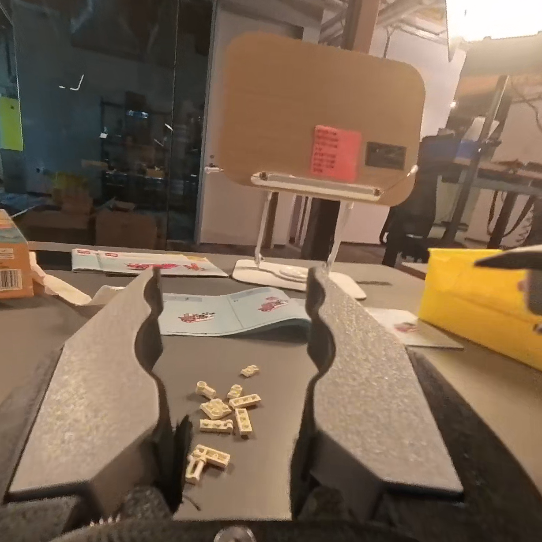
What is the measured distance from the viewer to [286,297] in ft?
1.533

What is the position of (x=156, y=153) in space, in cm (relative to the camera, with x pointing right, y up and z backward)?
(-139.2, 135.8, -429.5)

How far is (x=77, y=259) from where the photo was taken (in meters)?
0.537

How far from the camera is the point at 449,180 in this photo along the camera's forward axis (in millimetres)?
2501

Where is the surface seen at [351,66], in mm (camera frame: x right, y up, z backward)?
(123, 323, -631)

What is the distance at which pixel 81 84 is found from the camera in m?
4.284

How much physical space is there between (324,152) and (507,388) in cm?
42.3

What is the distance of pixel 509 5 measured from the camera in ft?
2.802

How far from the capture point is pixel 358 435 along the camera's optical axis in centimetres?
6.9

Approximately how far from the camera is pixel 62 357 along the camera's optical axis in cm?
8.2

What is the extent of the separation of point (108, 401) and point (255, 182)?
529 millimetres

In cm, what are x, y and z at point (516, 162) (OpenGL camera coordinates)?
(158.5, 67.8, -259.5)

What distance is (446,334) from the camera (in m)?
0.495

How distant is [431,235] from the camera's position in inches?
132.38
